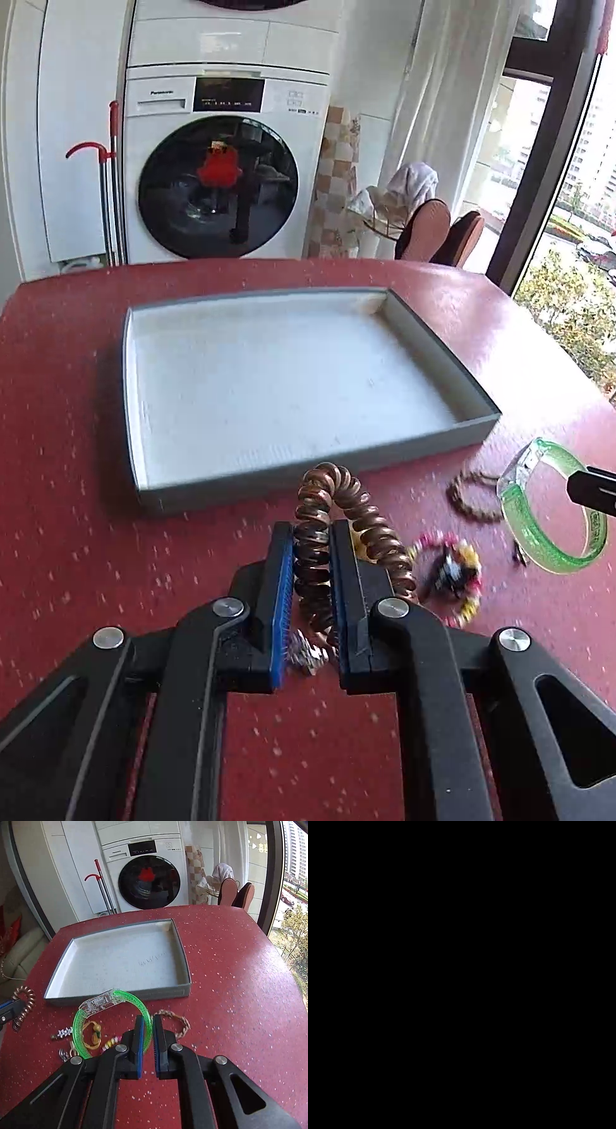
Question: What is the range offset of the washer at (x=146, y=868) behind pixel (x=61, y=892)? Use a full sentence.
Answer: The washer at (x=146, y=868) sits deeper in the scene than pixel (x=61, y=892), by 17.7 centimeters.

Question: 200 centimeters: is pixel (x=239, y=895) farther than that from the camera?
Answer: no

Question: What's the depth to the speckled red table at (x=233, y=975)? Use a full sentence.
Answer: From the viewpoint of this photo, the speckled red table at (x=233, y=975) is 26.3 centimeters away.

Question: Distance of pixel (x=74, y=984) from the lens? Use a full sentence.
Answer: Pixel (x=74, y=984) lies at roughly 29.9 centimeters from the camera.

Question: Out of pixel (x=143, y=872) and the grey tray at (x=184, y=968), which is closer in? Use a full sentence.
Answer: Comparing pixel (x=143, y=872) and the grey tray at (x=184, y=968), the smaller distance from the camera belongs to the grey tray at (x=184, y=968).

